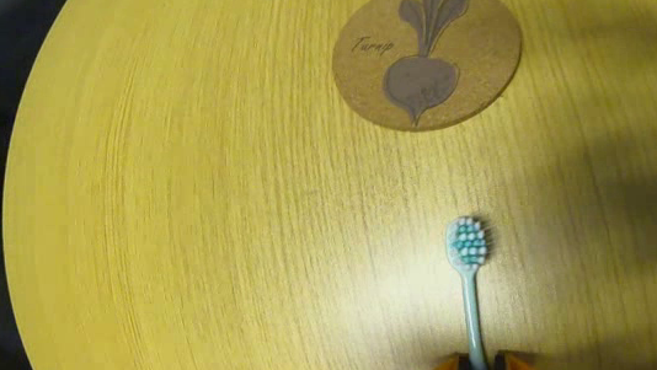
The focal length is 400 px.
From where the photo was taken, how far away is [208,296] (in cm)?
18.8

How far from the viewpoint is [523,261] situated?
0.417ft

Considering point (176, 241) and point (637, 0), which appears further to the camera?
point (176, 241)

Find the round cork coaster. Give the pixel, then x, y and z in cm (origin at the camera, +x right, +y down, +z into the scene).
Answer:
(427, 53), at (3.7, -6.3, 15.3)

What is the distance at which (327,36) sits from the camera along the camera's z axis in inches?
7.04

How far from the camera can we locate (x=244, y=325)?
0.177 m

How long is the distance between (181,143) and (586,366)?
23.2 centimetres

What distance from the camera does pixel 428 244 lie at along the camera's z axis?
0.143m

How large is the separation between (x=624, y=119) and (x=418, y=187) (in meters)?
0.088

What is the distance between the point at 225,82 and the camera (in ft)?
0.672

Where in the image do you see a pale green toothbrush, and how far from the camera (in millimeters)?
(471,294), 131 millimeters

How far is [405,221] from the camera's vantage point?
0.150 meters

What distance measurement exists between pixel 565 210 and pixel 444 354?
79 millimetres

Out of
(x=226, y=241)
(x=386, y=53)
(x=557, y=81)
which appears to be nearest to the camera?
(x=557, y=81)

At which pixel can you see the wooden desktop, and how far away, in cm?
[217,220], 19.3 cm

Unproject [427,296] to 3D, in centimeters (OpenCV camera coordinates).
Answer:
(3.6, 4.8, 14.1)

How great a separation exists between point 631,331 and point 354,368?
0.114 m

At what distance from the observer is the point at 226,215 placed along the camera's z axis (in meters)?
0.190

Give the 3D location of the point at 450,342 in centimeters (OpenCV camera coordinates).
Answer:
(4.3, 6.9, 13.4)

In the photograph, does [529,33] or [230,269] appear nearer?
[529,33]
